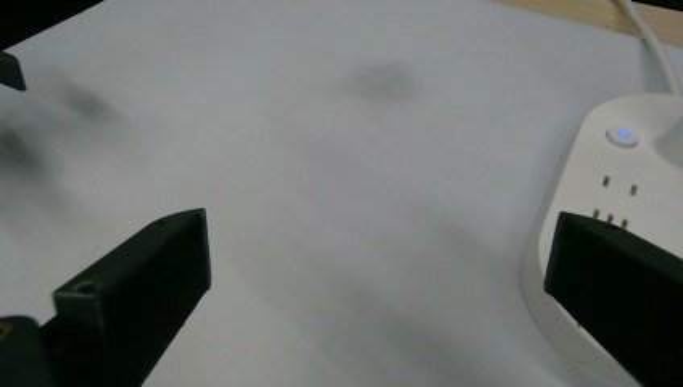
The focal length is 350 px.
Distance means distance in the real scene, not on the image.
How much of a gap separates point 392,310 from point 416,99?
171 millimetres

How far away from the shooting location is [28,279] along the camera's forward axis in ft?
0.776

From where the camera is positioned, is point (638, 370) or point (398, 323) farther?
point (398, 323)

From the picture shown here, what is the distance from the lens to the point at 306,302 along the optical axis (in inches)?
7.96

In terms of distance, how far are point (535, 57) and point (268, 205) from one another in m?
0.253

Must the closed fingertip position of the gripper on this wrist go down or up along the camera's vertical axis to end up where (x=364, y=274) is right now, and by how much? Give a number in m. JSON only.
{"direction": "down", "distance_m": 0.042}

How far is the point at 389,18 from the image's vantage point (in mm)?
355

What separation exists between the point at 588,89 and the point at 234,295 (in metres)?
0.295

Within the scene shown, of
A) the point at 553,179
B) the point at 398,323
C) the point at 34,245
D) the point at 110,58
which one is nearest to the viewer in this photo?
the point at 398,323

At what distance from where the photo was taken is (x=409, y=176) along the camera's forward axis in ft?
0.793

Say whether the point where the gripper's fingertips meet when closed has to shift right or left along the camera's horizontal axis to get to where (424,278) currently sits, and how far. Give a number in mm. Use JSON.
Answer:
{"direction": "right", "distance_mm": 39}

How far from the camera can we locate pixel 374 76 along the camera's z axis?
0.307 m

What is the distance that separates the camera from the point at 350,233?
224 mm

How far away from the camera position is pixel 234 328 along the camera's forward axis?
0.200 meters

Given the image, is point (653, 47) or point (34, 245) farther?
point (653, 47)

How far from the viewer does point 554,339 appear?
17.3 cm

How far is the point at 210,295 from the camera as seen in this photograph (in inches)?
8.35

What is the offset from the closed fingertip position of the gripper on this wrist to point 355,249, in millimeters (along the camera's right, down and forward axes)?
(0, 28, 105)

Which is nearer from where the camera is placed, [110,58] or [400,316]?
[400,316]

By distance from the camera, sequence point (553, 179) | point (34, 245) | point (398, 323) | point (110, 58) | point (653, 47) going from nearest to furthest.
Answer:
point (398, 323) → point (553, 179) → point (34, 245) → point (653, 47) → point (110, 58)

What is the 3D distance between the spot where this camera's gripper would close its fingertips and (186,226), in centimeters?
5.5

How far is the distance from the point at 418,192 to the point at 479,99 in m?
0.101

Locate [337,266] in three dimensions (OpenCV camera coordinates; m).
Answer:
(-0.002, 0.044, 0.212)

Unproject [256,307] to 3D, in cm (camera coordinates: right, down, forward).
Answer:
(-4.9, 6.7, 20.5)

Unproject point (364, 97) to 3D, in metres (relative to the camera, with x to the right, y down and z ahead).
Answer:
(0.020, -0.080, 0.293)

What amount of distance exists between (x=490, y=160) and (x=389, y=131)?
7.6 cm

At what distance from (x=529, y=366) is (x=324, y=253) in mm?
122
